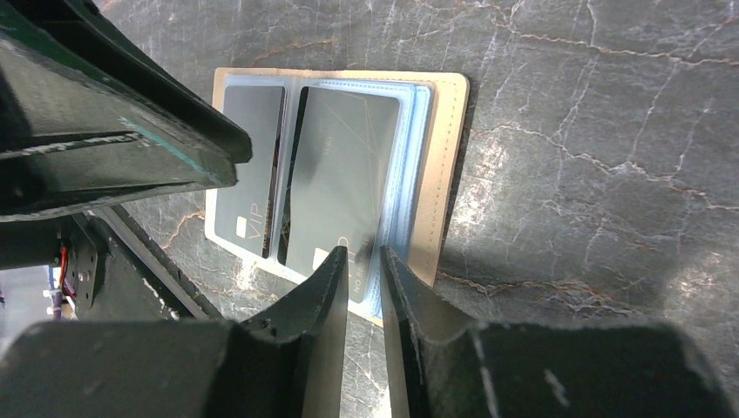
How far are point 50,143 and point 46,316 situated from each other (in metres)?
0.471

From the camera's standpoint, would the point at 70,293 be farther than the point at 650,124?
Yes

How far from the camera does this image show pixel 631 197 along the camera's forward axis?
0.355ft

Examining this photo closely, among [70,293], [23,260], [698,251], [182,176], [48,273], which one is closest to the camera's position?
[698,251]

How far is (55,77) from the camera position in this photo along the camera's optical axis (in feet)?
0.387

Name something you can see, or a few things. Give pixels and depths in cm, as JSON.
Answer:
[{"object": "tan bifold card holder", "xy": [449, 174], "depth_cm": 13.9}, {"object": "grey marble-patterned table", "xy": [593, 131], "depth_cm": 11.3}, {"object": "flat dark grey credit cards", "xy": [340, 166], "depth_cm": 16.3}]

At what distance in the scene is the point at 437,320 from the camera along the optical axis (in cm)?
7.6

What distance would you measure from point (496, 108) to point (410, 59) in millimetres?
42

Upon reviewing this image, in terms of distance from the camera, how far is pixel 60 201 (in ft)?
0.447

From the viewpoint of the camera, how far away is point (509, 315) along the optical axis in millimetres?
130

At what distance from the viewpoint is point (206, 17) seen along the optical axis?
235mm

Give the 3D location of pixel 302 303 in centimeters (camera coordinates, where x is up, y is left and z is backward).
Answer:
(-2.2, 1.5, -8.8)

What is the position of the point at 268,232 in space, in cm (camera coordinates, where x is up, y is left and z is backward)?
(-1.1, 5.0, -19.1)

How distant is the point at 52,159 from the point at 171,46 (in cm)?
16.5

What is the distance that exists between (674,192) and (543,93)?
0.047 metres

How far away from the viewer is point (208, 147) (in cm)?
13.7

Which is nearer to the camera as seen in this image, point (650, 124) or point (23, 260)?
point (650, 124)

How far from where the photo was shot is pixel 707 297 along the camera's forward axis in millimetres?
99
